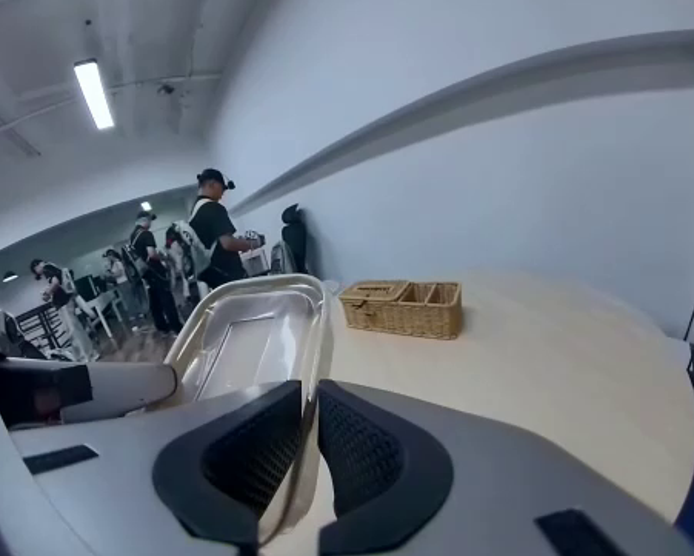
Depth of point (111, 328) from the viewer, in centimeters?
278.5

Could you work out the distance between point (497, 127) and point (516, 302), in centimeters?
76.4

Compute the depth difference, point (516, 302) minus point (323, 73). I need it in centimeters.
-52.7

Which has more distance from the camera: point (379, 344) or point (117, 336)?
point (117, 336)

